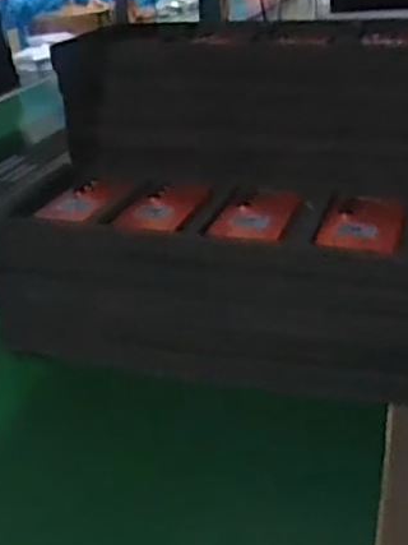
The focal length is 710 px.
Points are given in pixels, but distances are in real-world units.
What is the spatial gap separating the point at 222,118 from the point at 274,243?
0.255m

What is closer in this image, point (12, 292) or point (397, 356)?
point (397, 356)

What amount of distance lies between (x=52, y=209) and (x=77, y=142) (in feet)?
0.390

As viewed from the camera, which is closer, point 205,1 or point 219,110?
point 219,110

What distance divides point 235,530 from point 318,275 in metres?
0.268

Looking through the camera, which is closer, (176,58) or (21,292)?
(21,292)

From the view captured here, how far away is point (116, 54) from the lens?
0.905 metres

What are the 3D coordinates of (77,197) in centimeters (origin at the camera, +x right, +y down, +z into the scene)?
(-16.0, -9.3, 90.5)

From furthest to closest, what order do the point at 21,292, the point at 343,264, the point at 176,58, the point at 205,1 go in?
1. the point at 205,1
2. the point at 176,58
3. the point at 21,292
4. the point at 343,264

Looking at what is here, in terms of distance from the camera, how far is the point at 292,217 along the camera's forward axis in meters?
0.830

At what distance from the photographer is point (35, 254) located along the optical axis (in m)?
0.809

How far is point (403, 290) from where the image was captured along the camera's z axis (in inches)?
28.04

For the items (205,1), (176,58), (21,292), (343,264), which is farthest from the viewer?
(205,1)

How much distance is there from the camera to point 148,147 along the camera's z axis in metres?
0.953

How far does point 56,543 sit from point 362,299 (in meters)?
0.377

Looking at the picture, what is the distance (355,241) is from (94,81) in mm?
391

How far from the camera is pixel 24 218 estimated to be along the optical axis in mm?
801

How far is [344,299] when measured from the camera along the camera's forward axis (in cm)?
72.9

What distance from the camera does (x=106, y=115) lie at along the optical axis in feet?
3.063

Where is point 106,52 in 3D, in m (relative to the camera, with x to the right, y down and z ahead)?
(-0.121, -0.265, 0.904)

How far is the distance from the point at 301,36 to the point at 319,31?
0.076 ft

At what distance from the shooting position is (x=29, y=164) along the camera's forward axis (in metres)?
1.642

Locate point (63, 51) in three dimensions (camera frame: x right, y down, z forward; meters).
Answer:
(-0.177, -0.272, 0.916)
